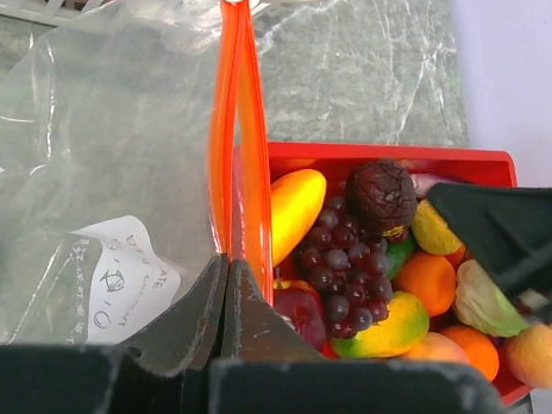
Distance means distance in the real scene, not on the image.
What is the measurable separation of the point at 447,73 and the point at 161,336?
0.71 metres

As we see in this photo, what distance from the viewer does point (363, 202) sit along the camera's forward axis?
420 millimetres

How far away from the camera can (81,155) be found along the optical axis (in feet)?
1.15

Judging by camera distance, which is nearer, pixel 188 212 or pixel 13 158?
pixel 13 158

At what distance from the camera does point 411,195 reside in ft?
1.41

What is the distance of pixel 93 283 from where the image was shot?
343mm

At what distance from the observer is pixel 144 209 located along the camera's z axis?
0.38 m

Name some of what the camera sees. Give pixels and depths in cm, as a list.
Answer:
- food (347, 270): 40.9 cm
- zip-top bag (98, 127): 36.2 cm
- red tray (383, 151): 45.2 cm

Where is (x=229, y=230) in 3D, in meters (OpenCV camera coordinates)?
(-0.016, 0.008, 0.153)

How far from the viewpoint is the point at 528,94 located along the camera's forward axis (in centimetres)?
68.0

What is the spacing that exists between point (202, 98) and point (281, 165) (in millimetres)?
100

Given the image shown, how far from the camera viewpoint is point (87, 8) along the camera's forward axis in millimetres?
324

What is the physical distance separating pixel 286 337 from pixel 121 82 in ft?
1.14

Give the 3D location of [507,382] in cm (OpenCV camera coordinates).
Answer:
(26.5, 20.2, 54.2)

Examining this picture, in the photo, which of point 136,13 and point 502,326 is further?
point 502,326

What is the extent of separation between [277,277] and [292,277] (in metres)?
0.01

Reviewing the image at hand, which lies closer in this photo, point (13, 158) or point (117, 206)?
point (13, 158)

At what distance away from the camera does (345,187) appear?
44.7cm
